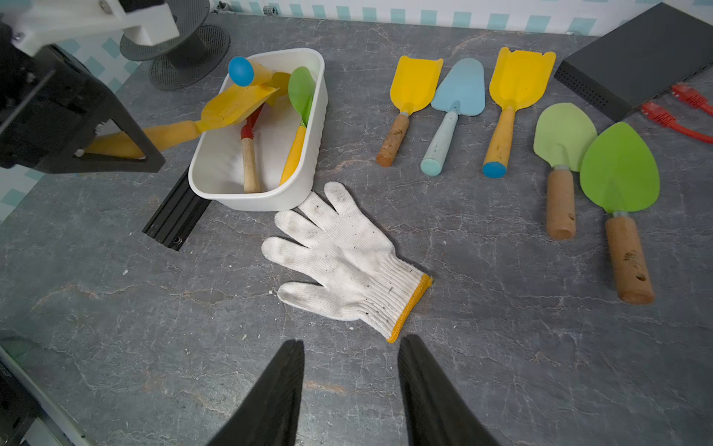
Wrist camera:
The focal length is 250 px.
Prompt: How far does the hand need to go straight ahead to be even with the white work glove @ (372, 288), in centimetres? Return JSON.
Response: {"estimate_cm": 15.7}

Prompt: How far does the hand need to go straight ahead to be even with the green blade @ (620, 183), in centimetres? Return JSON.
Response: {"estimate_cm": 21.1}

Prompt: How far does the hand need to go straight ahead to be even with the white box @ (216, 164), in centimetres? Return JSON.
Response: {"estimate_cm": 30.1}

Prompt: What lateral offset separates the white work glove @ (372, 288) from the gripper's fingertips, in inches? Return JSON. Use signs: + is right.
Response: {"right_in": 0.9}

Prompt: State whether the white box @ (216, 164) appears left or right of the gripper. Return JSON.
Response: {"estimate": "left"}

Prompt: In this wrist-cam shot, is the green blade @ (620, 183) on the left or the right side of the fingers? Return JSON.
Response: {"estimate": "right"}

